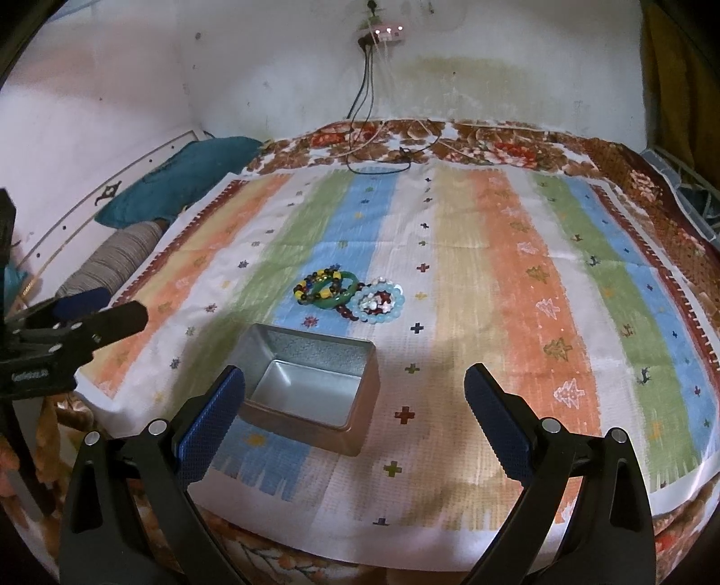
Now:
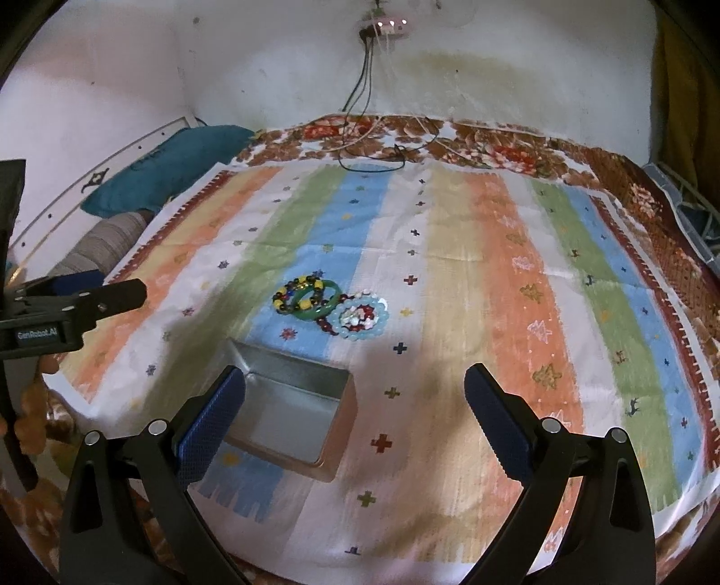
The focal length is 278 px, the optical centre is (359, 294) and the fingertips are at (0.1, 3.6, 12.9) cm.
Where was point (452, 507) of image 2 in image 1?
[476, 475]
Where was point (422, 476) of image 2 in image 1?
[445, 445]
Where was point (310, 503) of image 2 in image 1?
[337, 477]
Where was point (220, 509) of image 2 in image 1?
[245, 489]
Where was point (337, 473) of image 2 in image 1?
[362, 446]
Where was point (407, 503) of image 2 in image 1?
[432, 472]
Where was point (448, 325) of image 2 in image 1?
[460, 305]
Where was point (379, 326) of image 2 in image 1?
[396, 309]
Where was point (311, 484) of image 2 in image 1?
[337, 459]
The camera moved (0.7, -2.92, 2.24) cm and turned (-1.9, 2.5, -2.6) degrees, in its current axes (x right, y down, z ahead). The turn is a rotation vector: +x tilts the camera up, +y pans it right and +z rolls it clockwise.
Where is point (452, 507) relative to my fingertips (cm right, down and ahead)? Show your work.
In image 1: (476, 475)
Lens distortion: too large to triangulate
Estimated depth ≈ 18.1 cm
Right of the camera ≈ 8.2 cm
Down from the camera ≈ 18.9 cm
From the fingertips = (right, down, depth) - fingertips = (8.2, 18.9, 18.1) - (0.1, 3.6, 12.9) = (8.1, 15.3, 5.2) cm
If I closed now, would that point be between the fingertips? no
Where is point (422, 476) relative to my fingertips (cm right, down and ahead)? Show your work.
In image 1: (445, 445)
Lens distortion: too large to triangulate
Estimated depth ≈ 20.8 cm
Right of the camera ≈ 5.8 cm
Down from the camera ≈ 16.6 cm
From the fingertips = (right, down, depth) - fingertips = (5.8, 16.6, 20.8) - (0.1, 3.6, 12.9) = (5.7, 13.0, 7.9) cm
If I closed now, would that point be between the fingertips? no
